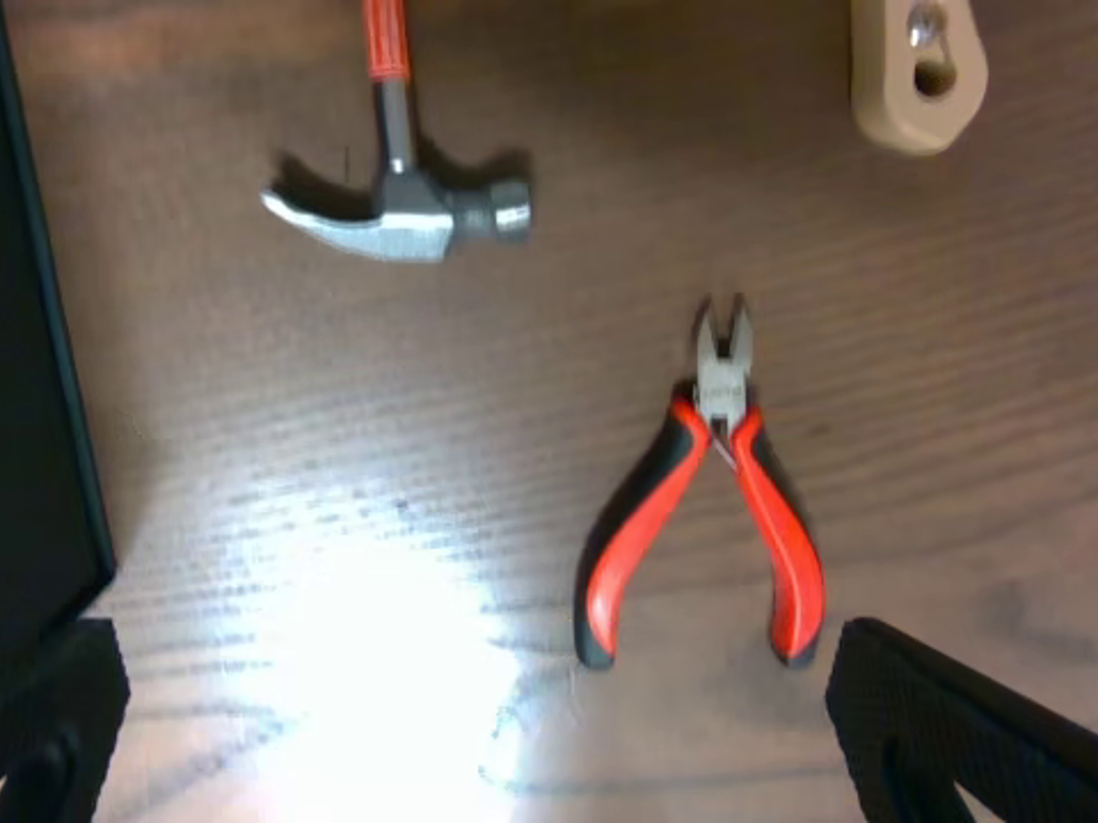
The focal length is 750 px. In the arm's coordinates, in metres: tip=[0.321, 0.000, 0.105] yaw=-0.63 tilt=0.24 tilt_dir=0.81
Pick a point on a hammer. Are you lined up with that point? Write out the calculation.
Hammer: pixel (428, 216)
Spot straight below the gripper: (460, 451)
Error right in the image ≈ -0.008 m
Error up in the image ≈ 0.064 m
Image right, in the arm's axes = (cos(yaw), sin(yaw)) = (cos(-0.63), sin(-0.63)) = (0.808, -0.589)
Image up, in the arm's axes = (-sin(yaw), cos(yaw)) = (0.589, 0.808)
Move = error right · image right + error up · image up = -0.008 · (0.808, -0.589) + 0.064 · (0.589, 0.808) = (0.031, 0.056) m
Target = tip + move = (0.321, 0.000) + (0.031, 0.056) = (0.352, 0.056) m
Length of the move = √(0.031² + 0.056²) = 0.064 m
Lined up (within 0.02 m)? 0.064 ≥ 0.02, so no
